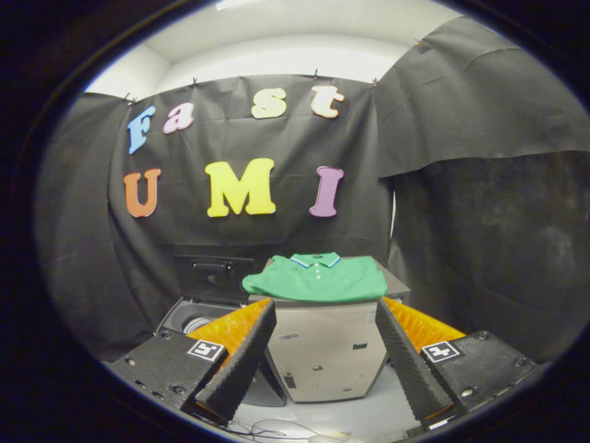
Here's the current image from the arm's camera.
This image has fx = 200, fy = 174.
Query: From where this photo was taken, how far away is pixel [420, 163]?
[a] 34.9cm [b] 66.7cm
Result: b
Query: Pick the farther one: pixel [356, 349] or pixel [173, 192].
[a] pixel [173, 192] [b] pixel [356, 349]
Result: a
Query: Estimate the real-world distance between pixel [387, 104] and pixel [369, 234].
[a] 82.8cm [b] 50.3cm
Result: a
Query: Distance between pixel [235, 194] and pixel [420, 163] please
[a] 86.1cm [b] 186.6cm [c] 18.3cm [d] 39.7cm
Result: a
Query: distance pixel [173, 192] and pixel [356, 349]
[a] 115.5cm [b] 67.2cm
Result: a
